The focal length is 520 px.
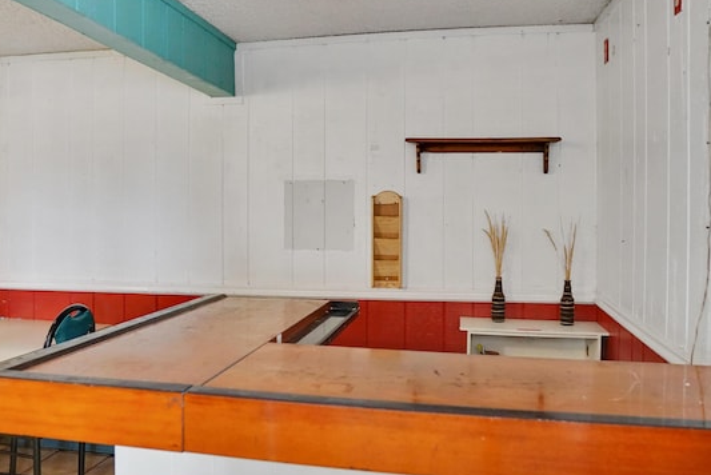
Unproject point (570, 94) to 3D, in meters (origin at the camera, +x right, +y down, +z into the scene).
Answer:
(1.19, -0.79, 2.85)

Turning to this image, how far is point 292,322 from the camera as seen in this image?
1722 mm

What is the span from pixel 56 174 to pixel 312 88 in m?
1.82

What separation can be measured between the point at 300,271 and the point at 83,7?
68.2 inches

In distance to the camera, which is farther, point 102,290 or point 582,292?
point 102,290

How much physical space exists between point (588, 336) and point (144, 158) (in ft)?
9.22

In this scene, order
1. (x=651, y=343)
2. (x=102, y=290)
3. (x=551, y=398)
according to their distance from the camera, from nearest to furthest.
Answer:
1. (x=551, y=398)
2. (x=651, y=343)
3. (x=102, y=290)

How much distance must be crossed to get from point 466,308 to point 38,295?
9.24ft

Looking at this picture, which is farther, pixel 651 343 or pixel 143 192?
pixel 143 192

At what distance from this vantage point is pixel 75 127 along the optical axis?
11.2 feet

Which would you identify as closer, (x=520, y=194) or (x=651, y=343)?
(x=651, y=343)

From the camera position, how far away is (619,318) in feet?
7.74

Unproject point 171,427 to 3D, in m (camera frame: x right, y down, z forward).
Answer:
(-0.35, 0.36, 0.99)

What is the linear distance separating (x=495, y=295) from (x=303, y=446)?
2.09 m

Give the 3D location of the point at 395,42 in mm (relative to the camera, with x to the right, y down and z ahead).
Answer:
(234, -1137, 3019)

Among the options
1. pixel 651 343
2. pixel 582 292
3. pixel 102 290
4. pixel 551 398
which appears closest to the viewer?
pixel 551 398

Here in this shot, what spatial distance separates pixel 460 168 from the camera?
2.96m

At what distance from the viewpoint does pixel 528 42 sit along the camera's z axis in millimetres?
2893

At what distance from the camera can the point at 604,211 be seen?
8.74 feet

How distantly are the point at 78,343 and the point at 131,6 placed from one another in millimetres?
1558

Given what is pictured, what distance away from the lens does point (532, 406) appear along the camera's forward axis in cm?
92

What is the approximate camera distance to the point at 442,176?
2.97 metres

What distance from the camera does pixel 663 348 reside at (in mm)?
1778
